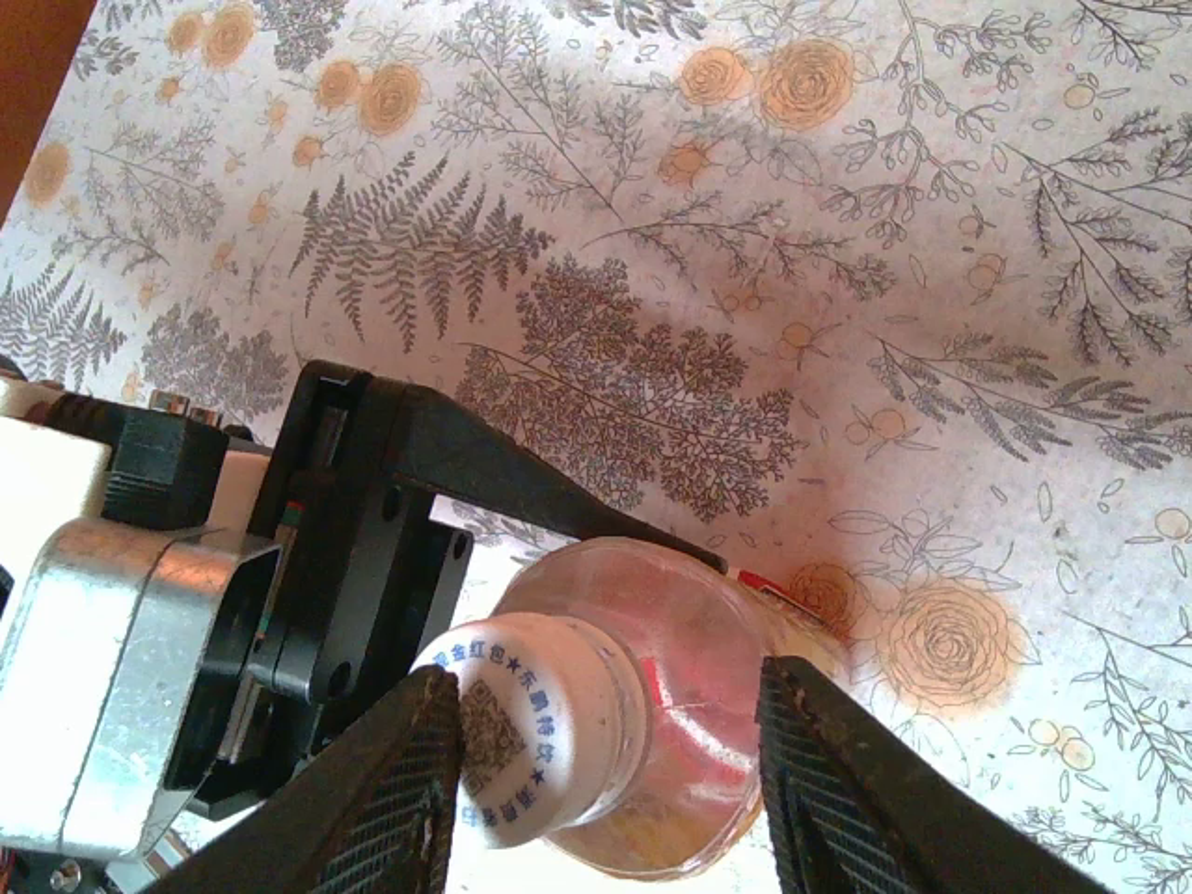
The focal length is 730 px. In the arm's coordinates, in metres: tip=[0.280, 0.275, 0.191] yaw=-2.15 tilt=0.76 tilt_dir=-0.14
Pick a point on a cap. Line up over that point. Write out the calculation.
Cap: at (531, 729)
Where the gripper would land: (637, 688)
Error right in the image ≈ -0.009 m
Error up in the image ≈ -0.004 m
Image right, in the arm's axes = (cos(yaw), sin(yaw)) = (cos(-2.15), sin(-2.15)) = (-0.547, -0.837)
Image up, in the arm's axes = (-sin(yaw), cos(yaw)) = (0.837, -0.547)
Move = error right × image right + error up × image up = -0.009 × (-0.547, -0.837) + (-0.004) × (0.837, -0.547) = (0.002, 0.010) m
New position = tip + move = (0.280, 0.275) + (0.002, 0.010) = (0.282, 0.285) m
Length of the move = √(0.002² + 0.010²) = 0.010 m
Lined up to begin with (within 0.02 m)? 0.010 < 0.02, so yes
